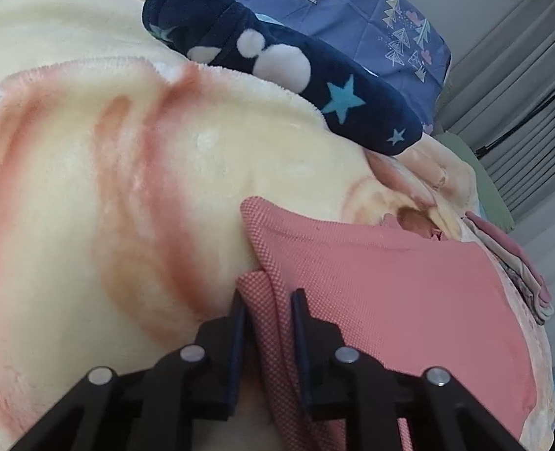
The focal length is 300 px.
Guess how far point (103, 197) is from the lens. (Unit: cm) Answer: 10.6 centimeters, roughly.
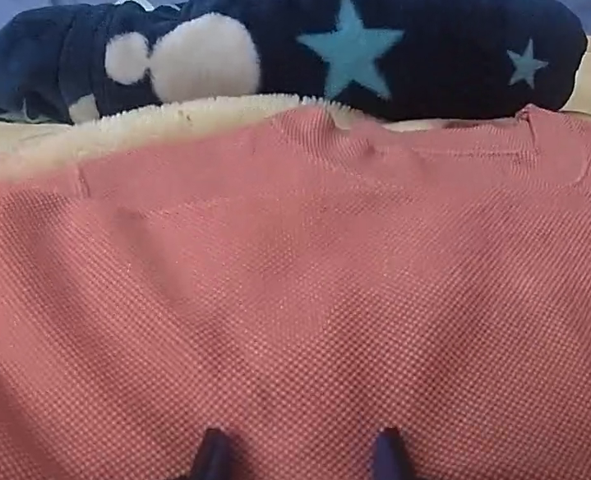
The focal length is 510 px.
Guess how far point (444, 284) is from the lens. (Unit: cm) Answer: 14.4 centimeters, roughly.
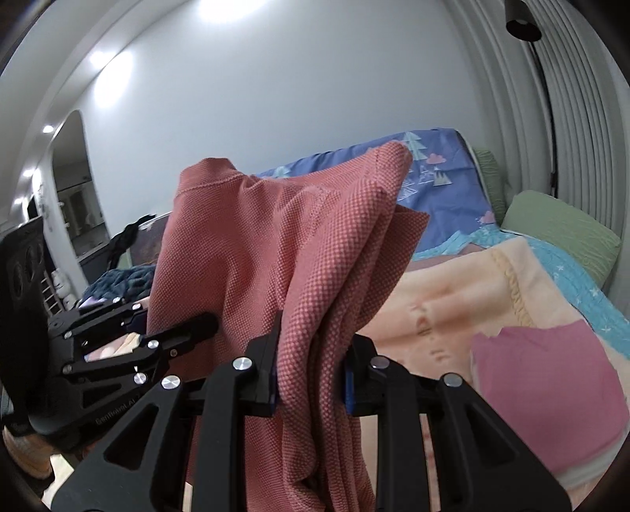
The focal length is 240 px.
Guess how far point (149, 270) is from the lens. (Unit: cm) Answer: 110.6 centimeters, roughly.
